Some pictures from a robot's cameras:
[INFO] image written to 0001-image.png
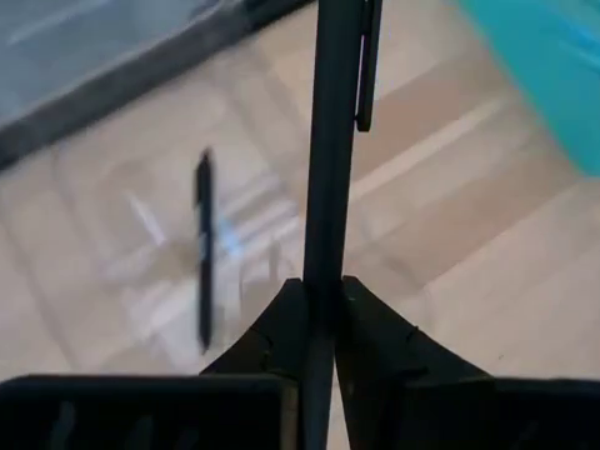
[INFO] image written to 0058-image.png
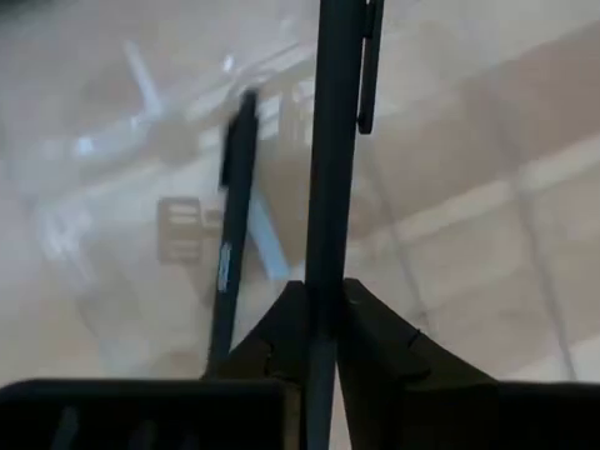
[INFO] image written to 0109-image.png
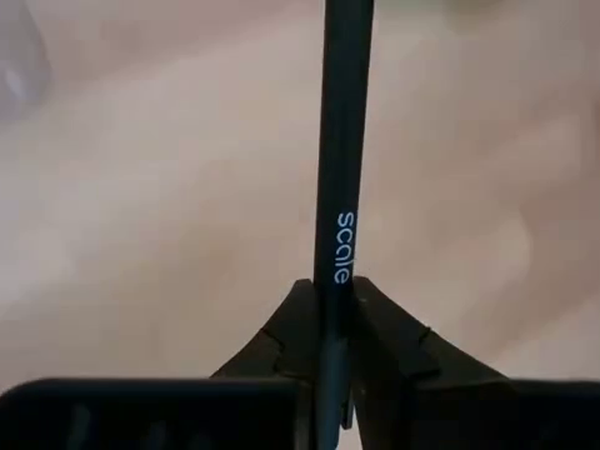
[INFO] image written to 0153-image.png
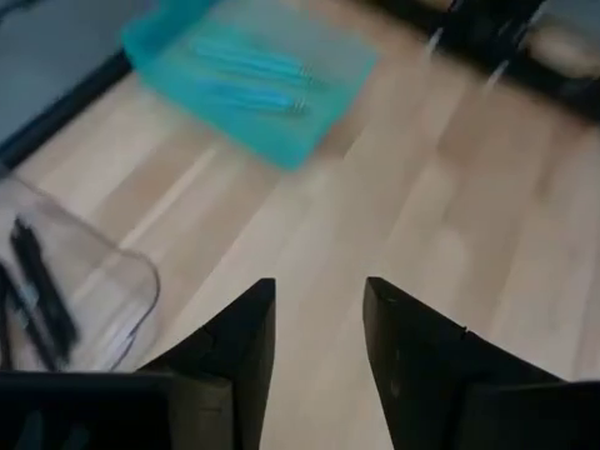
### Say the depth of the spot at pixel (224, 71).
54.0 centimeters

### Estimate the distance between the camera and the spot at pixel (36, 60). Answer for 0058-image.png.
16.0 centimeters

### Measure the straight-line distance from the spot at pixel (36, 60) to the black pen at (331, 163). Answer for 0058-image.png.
14.4 centimeters

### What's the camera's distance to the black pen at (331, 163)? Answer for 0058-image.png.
9.1 centimeters

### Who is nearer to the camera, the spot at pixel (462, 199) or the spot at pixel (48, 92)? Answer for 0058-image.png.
the spot at pixel (48, 92)

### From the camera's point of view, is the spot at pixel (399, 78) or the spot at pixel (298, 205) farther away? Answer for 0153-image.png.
the spot at pixel (399, 78)

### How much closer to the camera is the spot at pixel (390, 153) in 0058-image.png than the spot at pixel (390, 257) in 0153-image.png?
28.1 centimeters

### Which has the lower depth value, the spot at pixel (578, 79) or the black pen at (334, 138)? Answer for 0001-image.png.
the black pen at (334, 138)

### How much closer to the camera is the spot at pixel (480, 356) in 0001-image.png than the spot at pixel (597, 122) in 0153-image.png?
32.0 centimeters

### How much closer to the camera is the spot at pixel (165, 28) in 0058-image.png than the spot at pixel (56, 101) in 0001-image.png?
13.7 centimeters

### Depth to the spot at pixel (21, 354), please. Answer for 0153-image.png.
34.3 centimeters

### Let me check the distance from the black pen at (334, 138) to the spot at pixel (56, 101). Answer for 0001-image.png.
29.7 centimeters

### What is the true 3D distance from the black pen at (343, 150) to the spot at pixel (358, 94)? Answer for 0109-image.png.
1.2 centimeters

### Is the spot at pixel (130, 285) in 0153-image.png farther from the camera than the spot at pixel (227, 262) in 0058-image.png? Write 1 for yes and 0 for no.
1

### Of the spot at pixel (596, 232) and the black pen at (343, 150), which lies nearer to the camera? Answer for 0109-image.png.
the black pen at (343, 150)

